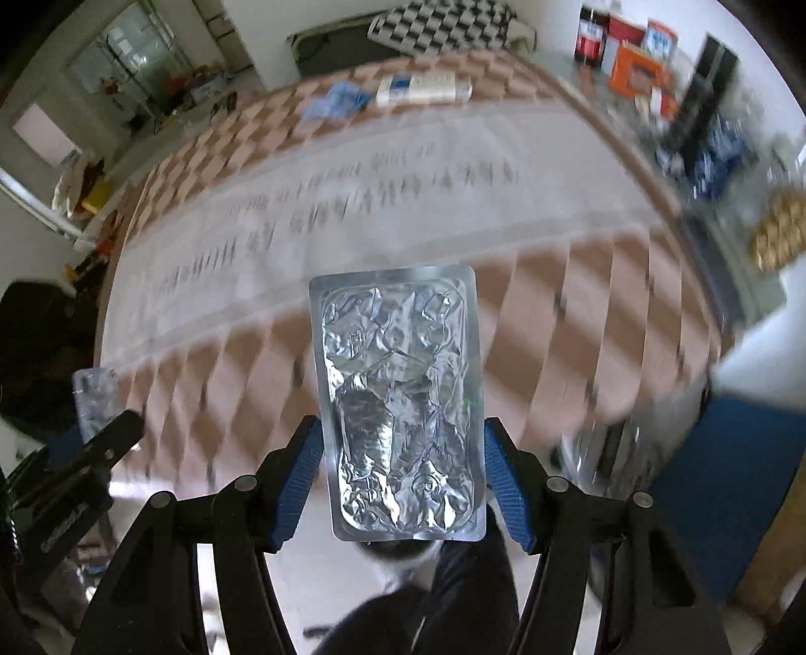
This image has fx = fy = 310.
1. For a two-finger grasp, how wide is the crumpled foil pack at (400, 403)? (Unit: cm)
about 6.5 cm
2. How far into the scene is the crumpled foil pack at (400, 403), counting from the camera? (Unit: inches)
about 4.7 in
